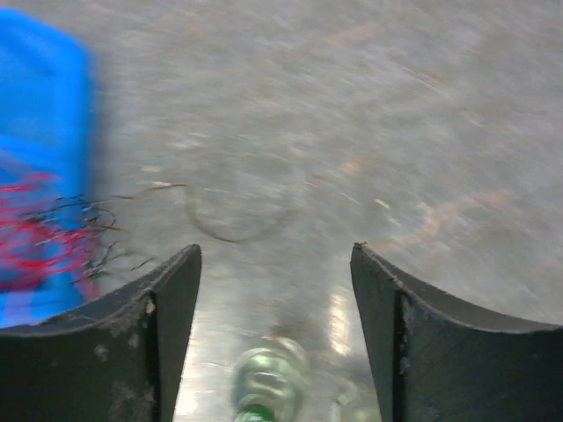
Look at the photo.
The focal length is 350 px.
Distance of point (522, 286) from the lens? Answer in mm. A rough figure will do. 370mm
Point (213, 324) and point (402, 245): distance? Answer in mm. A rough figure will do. 232mm
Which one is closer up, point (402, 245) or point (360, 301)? point (360, 301)
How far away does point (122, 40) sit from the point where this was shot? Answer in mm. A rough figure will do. 455mm
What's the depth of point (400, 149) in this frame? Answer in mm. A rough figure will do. 404mm
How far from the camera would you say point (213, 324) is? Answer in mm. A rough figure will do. 389mm
